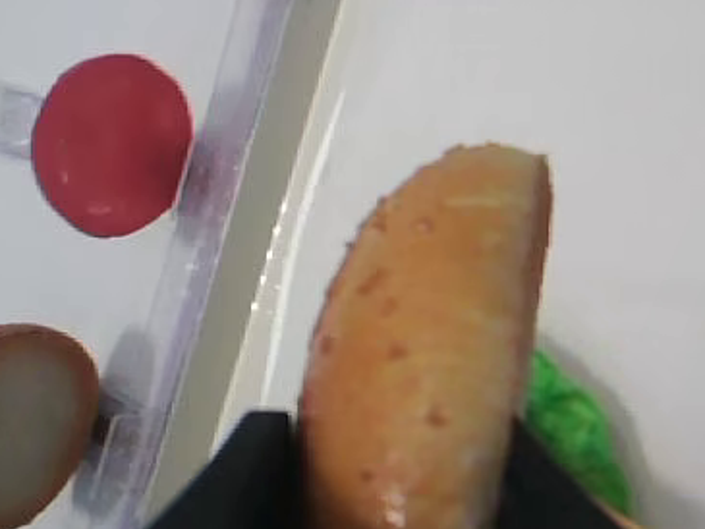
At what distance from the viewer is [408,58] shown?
15.62 inches

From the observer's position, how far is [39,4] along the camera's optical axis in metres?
0.515

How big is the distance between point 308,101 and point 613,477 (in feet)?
0.677

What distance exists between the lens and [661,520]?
32.6 cm

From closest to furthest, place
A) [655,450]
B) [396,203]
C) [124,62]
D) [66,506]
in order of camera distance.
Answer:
1. [396,203]
2. [655,450]
3. [124,62]
4. [66,506]

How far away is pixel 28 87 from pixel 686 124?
345 mm

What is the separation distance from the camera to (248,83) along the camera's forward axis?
409 millimetres

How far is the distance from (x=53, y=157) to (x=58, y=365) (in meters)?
0.099

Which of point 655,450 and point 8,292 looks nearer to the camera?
point 655,450

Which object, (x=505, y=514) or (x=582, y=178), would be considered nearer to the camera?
(x=505, y=514)

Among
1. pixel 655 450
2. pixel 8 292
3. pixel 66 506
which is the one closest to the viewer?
pixel 655 450

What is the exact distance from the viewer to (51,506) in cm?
47.8

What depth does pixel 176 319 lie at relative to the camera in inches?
16.20

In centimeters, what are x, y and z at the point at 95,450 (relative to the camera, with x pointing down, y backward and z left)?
(8.9, -45.6, 12.3)

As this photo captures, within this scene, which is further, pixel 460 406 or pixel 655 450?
pixel 655 450

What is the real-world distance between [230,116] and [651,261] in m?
0.190

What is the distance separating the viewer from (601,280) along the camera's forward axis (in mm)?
345

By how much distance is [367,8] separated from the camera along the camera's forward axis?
0.410 m

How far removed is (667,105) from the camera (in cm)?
34.1

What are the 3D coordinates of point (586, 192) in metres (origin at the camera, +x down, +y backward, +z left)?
(-0.027, -0.352, -0.088)

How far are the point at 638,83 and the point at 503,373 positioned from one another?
271 mm

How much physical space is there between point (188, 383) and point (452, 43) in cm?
18.3

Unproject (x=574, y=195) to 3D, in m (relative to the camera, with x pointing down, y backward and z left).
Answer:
(-0.026, -0.354, -0.084)
